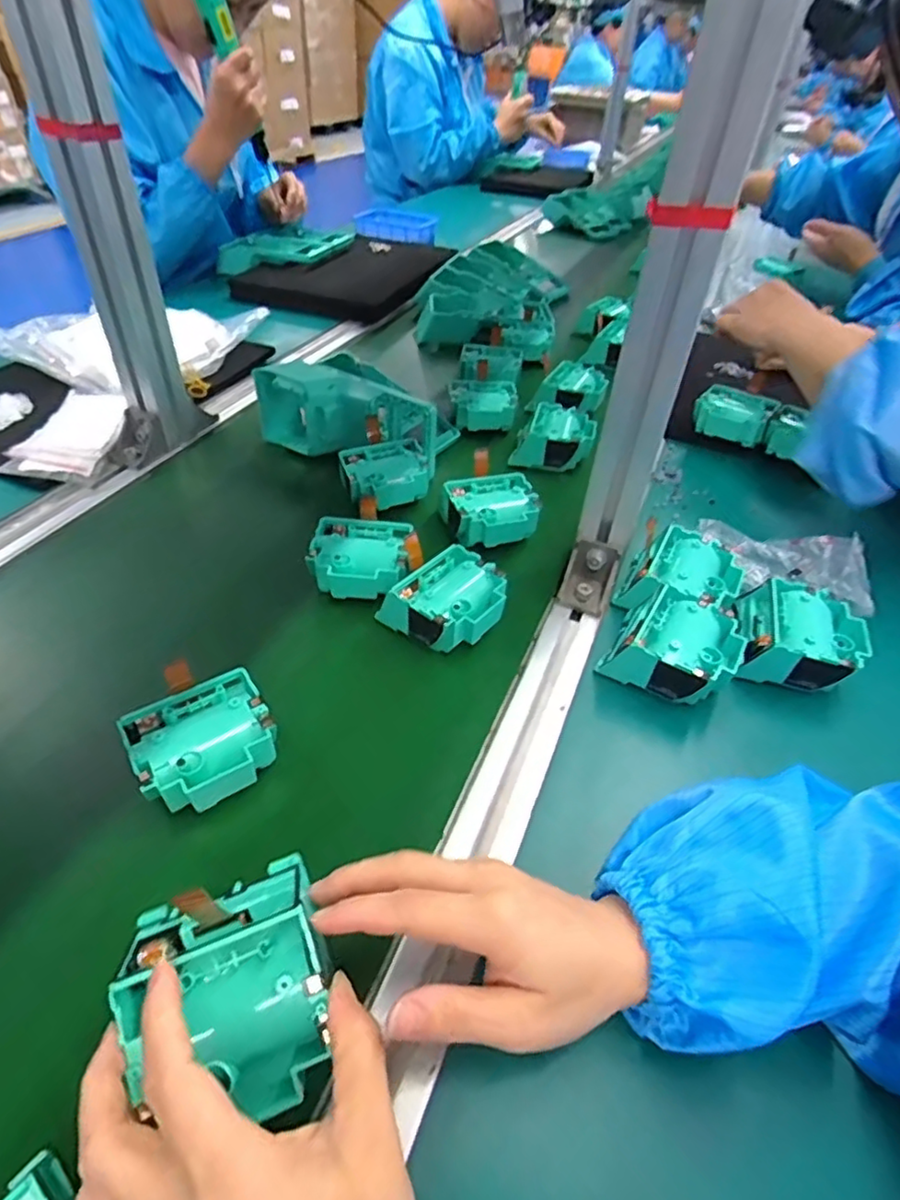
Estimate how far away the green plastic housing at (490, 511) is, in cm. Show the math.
Endpoints: (440, 509), (541, 509)
True size ≈ 8.6 cm
Size in pixels = 541 - 440 = 101 px
Focal length ≈ 620 px
Depth = focal length × true size / size in pixels = 620 × 8.6 / 101 = 52.8 cm
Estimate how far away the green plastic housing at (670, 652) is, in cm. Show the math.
Endpoints: (620, 630), (737, 671)
True size ≈ 8.5 cm
Size in pixels = √((737 - 620)² + (671 - 630)²) = 124 px
Depth = focal length × true size / size in pixels = 620 × 8.5 / 124 = 42.5 cm
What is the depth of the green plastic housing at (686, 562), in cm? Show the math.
Endpoints: (612, 600), (742, 585)
True size ≈ 10.0 cm
Size in pixels = √((742 - 612)² + (600 - 585)²) = 131 px
Depth = focal length × true size / size in pixels = 620 × 10.0 / 131 = 47.3 cm
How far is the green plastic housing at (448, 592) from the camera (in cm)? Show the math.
Endpoints: (413, 639), (490, 562)
True size ≈ 7.9 cm
Size in pixels = √((490 - 413)² + (639 - 562)²) = 109 px
Depth = focal length × true size / size in pixels = 620 × 7.9 / 109 = 44.9 cm
